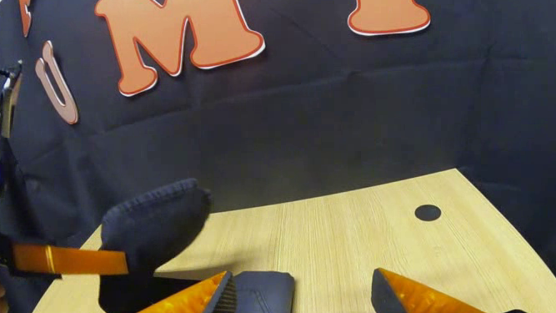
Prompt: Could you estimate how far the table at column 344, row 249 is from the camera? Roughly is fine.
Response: About 0.43 m

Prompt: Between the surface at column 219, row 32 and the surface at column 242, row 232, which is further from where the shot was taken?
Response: The surface at column 242, row 232

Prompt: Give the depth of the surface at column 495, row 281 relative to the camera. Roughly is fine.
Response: About 0.25 m

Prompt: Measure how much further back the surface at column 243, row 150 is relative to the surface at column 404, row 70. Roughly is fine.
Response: About 0.14 m

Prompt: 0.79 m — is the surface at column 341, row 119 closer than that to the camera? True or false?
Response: True

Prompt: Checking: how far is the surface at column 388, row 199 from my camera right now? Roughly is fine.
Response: About 0.51 m

